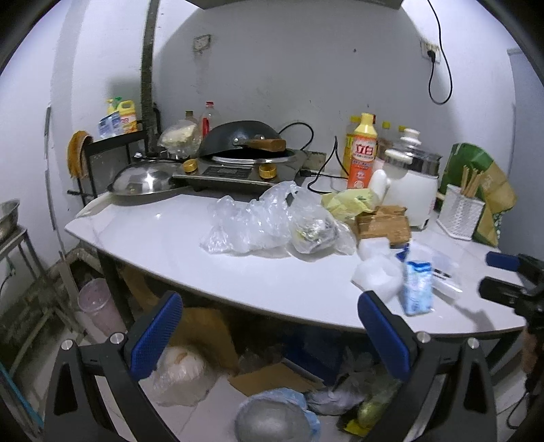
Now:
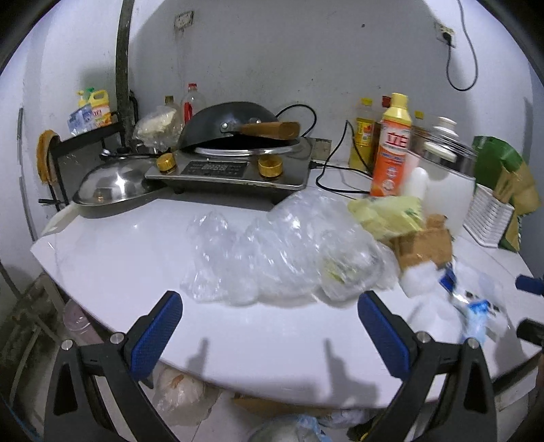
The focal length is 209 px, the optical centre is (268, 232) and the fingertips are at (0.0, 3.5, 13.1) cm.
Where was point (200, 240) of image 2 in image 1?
[216, 213]
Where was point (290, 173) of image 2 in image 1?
[282, 176]
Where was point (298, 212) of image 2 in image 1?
[277, 194]
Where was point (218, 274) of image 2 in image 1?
[226, 232]
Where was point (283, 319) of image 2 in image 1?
[266, 264]
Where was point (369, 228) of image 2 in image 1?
[334, 212]
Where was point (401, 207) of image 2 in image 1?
[355, 196]
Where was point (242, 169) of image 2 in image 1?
[247, 173]
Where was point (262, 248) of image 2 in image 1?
[254, 218]
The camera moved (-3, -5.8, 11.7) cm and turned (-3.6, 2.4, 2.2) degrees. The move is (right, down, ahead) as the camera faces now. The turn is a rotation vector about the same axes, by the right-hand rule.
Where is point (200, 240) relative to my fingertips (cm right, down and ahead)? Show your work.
Same point in image 1: (216, 213)
Lens distortion: small
Without the rotation = (216, 213) rotated by (3.6, -2.4, -2.2) degrees = (205, 202)
Disparity in y = 202 − 240 = -38 px
Pixels from centre = 202 − 232 = -30 px
Depth = (focal length × move down − pixels from centre × move ahead) ÷ disparity = (209 × (-5.8) − (-30) × 11.7) ÷ (-38) = (-1212.2 − (-351)) ÷ (-38) = -861.2 ÷ (-38) = 22.7 cm
Right of the camera ≈ -7.6 cm
Down from the camera ≈ 1.0 cm
From the fingertips = (right, down, depth) − fingertips = (-7.6, 1.0, 22.7) − (0.0, 3.5, 13.1) = (-7.6, -2.5, 9.6) cm
Between the fingers? no
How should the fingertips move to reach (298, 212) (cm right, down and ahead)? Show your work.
Same point in image 1: (277, 194)
Lens distortion: small
Without the rotation = (277, 194) rotated by (3.6, -2.4, -2.2) degrees = (267, 180)
Disparity in y = 180 − 212 = -32 px
Pixels from centre = 180 − 232 = -52 px
Depth = (focal length × move down − pixels from centre × move ahead) ÷ disparity = (209 × (-5.8) − (-52) × 11.7) ÷ (-32) = (-1212.2 − (-608.4)) ÷ (-32) = -603.8 ÷ (-32) = 18.9 cm
Right of the camera = (x − centre x) × depth ÷ focal length = (298 − 268) × 18.9 ÷ 209 = 2.7 cm
Down from the camera = (y − centre y) × depth ÷ focal length = (212 − 232) × 18.9 ÷ 209 = -1.8 cm
From the fingertips = (right, down, depth) − fingertips = (2.7, -1.8, 18.9) − (0.0, 3.5, 13.1) = (2.7, -5.3, 5.8) cm
Between the fingers? no
